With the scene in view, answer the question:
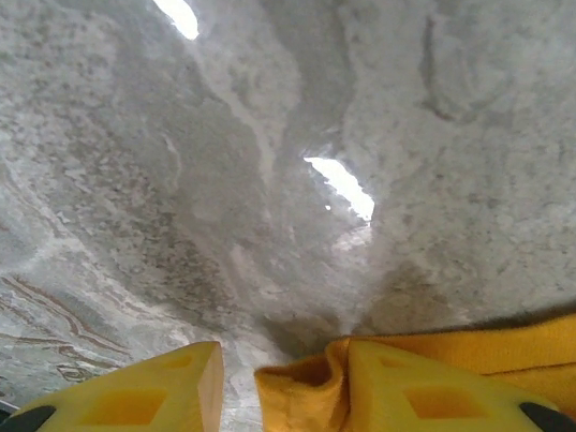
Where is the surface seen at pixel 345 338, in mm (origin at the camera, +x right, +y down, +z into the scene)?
(12, 26, 91)

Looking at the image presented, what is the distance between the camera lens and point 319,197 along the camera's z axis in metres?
0.064

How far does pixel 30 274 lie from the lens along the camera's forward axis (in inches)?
3.50

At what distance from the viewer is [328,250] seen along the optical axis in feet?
0.237

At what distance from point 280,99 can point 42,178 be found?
0.043 m

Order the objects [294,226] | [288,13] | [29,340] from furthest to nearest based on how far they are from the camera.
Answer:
[29,340] > [294,226] > [288,13]

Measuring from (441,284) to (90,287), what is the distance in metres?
0.071

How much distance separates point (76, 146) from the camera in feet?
0.206

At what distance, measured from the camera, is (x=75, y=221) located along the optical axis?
75 mm

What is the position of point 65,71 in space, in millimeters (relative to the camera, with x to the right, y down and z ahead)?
(-29, -19, 54)

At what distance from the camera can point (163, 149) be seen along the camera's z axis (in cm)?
6.1

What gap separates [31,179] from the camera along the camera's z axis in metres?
0.069

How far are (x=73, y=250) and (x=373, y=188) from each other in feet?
0.193

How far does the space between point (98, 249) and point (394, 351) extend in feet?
0.199

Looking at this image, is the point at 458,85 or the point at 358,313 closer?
the point at 458,85

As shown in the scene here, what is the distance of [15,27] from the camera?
5.1 cm

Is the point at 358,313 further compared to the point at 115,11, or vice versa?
the point at 358,313
